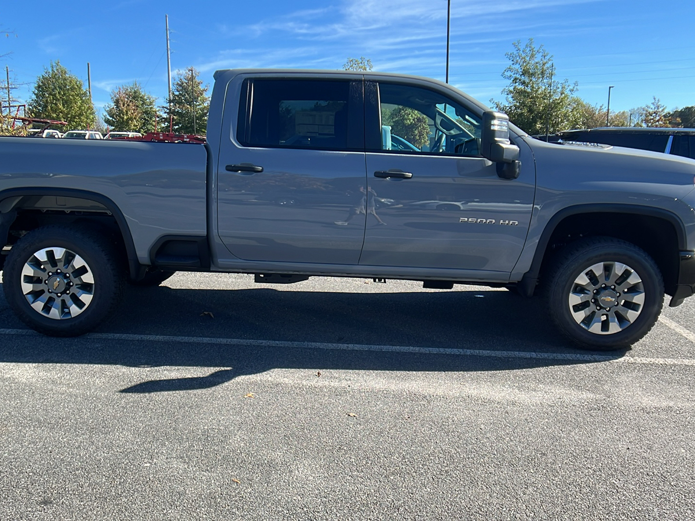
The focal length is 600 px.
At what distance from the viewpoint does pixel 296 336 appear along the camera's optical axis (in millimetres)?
4890

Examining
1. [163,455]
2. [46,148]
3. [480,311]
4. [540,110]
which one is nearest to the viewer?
[163,455]

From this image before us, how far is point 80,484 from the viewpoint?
263 centimetres

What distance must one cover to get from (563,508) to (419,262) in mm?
2250

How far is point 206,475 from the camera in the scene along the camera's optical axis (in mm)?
2764

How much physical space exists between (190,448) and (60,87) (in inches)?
1912

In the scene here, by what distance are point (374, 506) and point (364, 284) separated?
14.1 ft

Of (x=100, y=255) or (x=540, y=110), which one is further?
(x=540, y=110)

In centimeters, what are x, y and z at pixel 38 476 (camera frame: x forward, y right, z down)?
(268, -142, 100)

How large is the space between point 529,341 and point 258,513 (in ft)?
10.3

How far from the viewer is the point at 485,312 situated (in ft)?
19.0

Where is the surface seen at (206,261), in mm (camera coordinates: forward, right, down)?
(4593, -1098, 6)

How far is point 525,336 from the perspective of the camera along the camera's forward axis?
16.8 ft

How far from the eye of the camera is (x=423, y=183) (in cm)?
442

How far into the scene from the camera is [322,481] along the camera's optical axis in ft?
9.08

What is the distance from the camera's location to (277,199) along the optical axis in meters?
4.42

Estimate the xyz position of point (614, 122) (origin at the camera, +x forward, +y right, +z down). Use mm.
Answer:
(67743, 29306, -15203)

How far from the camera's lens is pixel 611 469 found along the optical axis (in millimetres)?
3017

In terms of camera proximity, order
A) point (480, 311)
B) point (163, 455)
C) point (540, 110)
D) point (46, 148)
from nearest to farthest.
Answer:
point (163, 455), point (46, 148), point (480, 311), point (540, 110)

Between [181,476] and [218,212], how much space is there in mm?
2196

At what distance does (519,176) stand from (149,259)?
112 inches

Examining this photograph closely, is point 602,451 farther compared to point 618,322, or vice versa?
point 618,322

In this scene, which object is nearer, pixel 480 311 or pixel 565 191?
pixel 565 191
